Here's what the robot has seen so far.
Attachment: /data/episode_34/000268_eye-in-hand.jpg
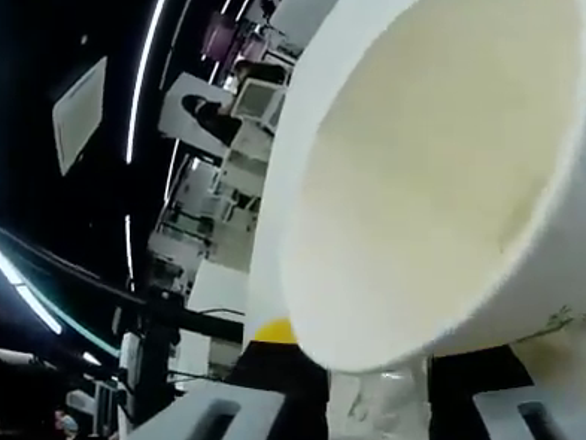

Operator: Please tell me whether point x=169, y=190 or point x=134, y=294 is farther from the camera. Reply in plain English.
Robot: Of point x=169, y=190 and point x=134, y=294, the one with the larger depth is point x=169, y=190.
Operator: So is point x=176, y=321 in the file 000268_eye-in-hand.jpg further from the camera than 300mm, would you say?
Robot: Yep.
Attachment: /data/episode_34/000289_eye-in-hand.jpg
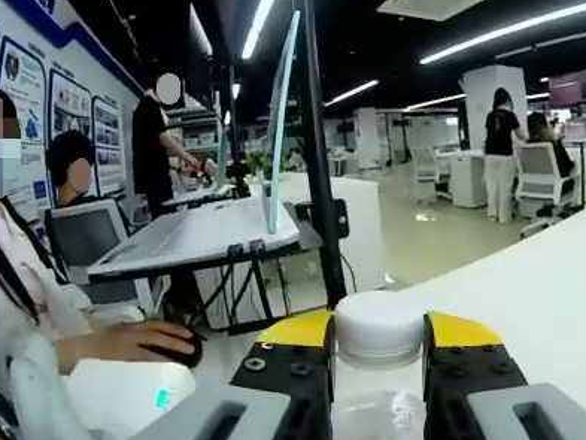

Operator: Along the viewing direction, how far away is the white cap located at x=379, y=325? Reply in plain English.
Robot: In this image, the depth of the white cap located at x=379, y=325 is roughly 104mm.
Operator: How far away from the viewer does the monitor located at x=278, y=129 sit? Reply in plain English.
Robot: From where the picture was taken, the monitor located at x=278, y=129 is about 310mm away.
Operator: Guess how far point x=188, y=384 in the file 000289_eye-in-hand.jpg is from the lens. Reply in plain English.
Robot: Point x=188, y=384 in the file 000289_eye-in-hand.jpg sits 107mm from the camera.
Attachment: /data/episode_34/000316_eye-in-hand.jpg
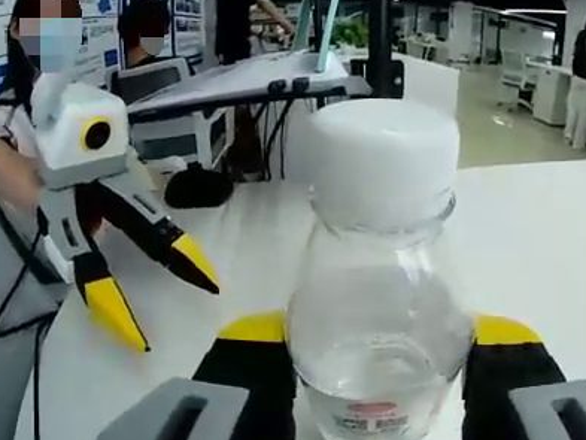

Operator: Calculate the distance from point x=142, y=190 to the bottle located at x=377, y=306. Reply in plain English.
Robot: Between point x=142, y=190 and the bottle located at x=377, y=306, the distance is 234mm.
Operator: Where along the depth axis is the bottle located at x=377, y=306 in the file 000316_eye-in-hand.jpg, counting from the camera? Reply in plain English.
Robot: Relative to the camera, the bottle located at x=377, y=306 in the file 000316_eye-in-hand.jpg sits at a depth of 66mm.
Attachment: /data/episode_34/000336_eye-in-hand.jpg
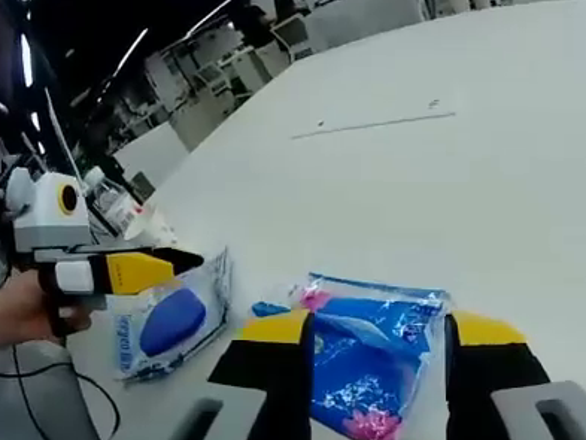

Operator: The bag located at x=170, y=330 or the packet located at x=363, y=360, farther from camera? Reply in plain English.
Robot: Of the pair the bag located at x=170, y=330 and the packet located at x=363, y=360, the one farther out is the bag.
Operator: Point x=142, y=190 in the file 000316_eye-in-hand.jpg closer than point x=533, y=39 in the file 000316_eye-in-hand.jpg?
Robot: Yep.
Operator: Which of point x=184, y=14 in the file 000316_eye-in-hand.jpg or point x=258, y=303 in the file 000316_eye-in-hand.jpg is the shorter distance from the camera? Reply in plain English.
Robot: The nearer to the camera, of point x=184, y=14 in the file 000316_eye-in-hand.jpg and point x=258, y=303 in the file 000316_eye-in-hand.jpg, is point x=258, y=303 in the file 000316_eye-in-hand.jpg.
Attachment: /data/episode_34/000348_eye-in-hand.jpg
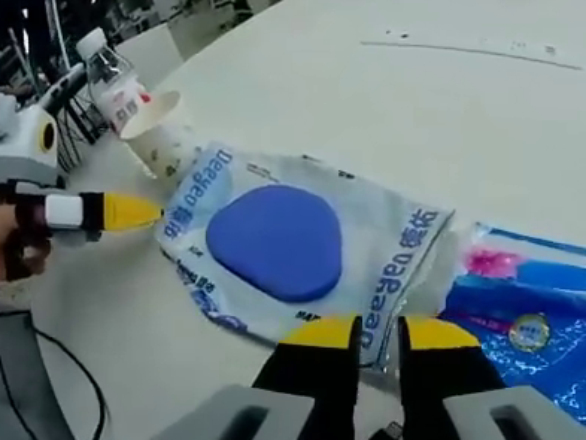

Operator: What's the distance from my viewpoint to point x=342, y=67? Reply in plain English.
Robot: From where the picture was taken, point x=342, y=67 is about 341mm away.
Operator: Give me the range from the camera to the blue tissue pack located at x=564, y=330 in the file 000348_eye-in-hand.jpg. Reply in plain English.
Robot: The depth of the blue tissue pack located at x=564, y=330 in the file 000348_eye-in-hand.jpg is 93mm.
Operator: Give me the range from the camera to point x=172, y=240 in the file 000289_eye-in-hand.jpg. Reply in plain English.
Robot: The picture puts point x=172, y=240 in the file 000289_eye-in-hand.jpg at a depth of 398mm.
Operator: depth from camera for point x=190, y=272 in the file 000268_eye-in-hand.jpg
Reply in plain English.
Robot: The depth of point x=190, y=272 in the file 000268_eye-in-hand.jpg is 5155mm.
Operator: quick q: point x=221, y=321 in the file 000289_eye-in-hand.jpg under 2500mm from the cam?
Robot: Yep.
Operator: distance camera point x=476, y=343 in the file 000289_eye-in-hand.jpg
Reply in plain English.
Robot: The distance from the camera to point x=476, y=343 in the file 000289_eye-in-hand.jpg comes out to 80mm.
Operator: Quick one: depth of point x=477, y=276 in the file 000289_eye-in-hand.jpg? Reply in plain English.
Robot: The z-distance from the camera to point x=477, y=276 in the file 000289_eye-in-hand.jpg is 446mm.
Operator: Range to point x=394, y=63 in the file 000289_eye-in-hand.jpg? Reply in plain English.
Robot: Seen from the camera, point x=394, y=63 in the file 000289_eye-in-hand.jpg lies at a depth of 4538mm.
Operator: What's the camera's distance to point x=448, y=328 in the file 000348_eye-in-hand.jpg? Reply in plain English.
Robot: Point x=448, y=328 in the file 000348_eye-in-hand.jpg appears at a camera distance of 88mm.
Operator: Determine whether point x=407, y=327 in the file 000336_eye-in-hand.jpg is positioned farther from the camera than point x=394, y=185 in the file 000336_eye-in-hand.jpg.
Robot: Nope.
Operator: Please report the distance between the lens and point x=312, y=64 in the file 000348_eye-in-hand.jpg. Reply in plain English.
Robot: The camera is separated from point x=312, y=64 in the file 000348_eye-in-hand.jpg by 374mm.
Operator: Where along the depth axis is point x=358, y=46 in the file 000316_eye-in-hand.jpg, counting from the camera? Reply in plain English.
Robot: The distance from the camera to point x=358, y=46 in the file 000316_eye-in-hand.jpg is 2388mm.
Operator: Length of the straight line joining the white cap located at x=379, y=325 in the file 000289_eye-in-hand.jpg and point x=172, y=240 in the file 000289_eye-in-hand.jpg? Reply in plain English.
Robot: A string stretched from the white cap located at x=379, y=325 in the file 000289_eye-in-hand.jpg to point x=172, y=240 in the file 000289_eye-in-hand.jpg would measure 351mm.
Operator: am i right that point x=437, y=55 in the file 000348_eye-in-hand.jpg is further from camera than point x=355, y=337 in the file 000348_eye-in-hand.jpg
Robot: Yep.
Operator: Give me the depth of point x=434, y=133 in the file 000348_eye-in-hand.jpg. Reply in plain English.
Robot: The distance between the lens and point x=434, y=133 in the file 000348_eye-in-hand.jpg is 222mm.
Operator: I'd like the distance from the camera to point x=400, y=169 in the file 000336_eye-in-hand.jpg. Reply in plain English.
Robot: The distance from the camera to point x=400, y=169 in the file 000336_eye-in-hand.jpg is 312mm.
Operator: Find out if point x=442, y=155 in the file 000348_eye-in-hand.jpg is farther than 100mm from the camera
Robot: Yep.
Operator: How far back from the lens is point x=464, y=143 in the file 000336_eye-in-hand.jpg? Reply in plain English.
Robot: From where the picture was taken, point x=464, y=143 in the file 000336_eye-in-hand.jpg is about 282mm away.
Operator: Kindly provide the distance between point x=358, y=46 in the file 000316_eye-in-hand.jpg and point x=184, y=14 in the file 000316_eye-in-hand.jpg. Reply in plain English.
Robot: Point x=358, y=46 in the file 000316_eye-in-hand.jpg and point x=184, y=14 in the file 000316_eye-in-hand.jpg are 2135mm apart.
